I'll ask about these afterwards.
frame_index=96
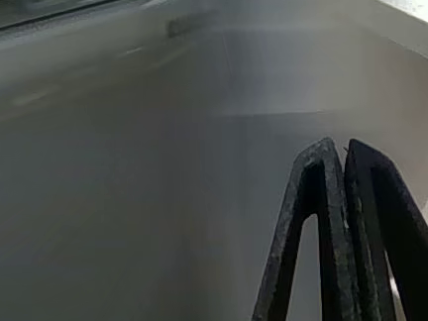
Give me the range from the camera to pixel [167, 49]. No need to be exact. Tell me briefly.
70 centimetres, roughly.
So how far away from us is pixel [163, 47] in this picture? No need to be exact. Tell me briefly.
The depth is 70 centimetres.
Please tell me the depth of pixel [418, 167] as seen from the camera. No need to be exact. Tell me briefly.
About 121 centimetres from the camera.
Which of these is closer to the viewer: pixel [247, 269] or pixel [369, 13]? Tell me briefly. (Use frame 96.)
It looks like pixel [369, 13] is nearer.
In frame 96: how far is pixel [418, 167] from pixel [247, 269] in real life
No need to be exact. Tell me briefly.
I'd say 46 centimetres.
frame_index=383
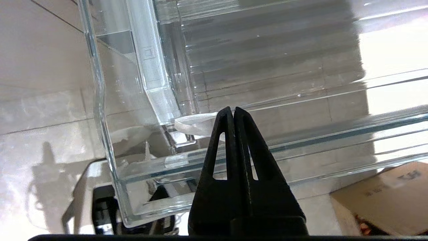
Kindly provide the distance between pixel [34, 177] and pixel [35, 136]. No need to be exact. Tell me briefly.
Just about 19 centimetres.
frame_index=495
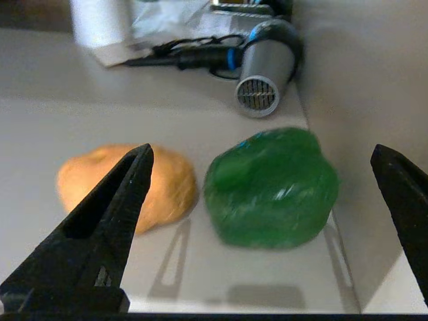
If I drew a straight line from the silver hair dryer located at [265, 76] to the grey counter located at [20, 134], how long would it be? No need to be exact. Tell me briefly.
Somewhere around 26 centimetres.
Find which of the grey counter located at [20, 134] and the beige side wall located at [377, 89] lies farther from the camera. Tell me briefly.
The grey counter.
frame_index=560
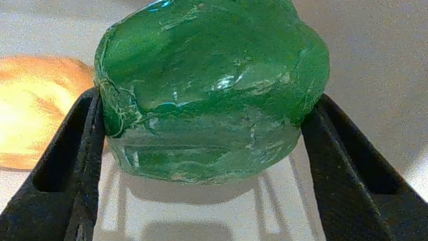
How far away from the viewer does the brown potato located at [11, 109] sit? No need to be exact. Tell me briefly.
It's roughly 14 centimetres from the lens.
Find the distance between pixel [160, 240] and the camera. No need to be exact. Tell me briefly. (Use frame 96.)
Pixel [160, 240] sits about 83 centimetres away.
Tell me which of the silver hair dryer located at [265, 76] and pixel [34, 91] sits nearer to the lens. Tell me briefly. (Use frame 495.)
The silver hair dryer located at [265, 76] is nearer the lens.
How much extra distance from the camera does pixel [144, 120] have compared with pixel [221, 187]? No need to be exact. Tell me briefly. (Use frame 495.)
Something like 16 centimetres.
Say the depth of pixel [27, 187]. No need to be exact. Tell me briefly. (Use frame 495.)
24 centimetres from the camera.
